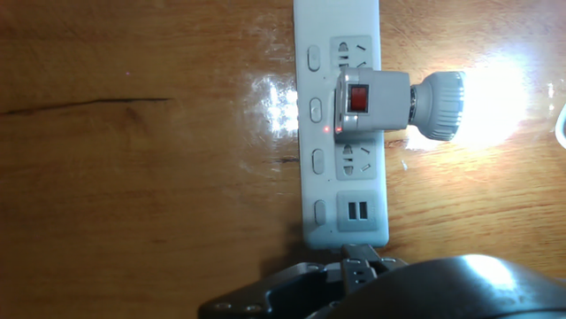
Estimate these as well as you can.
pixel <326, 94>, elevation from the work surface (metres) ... 0.03
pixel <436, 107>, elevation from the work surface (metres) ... 0.09
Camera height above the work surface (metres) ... 0.36
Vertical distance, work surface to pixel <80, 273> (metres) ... 0.00
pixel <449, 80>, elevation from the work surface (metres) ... 0.09
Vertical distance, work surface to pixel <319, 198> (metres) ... 0.03
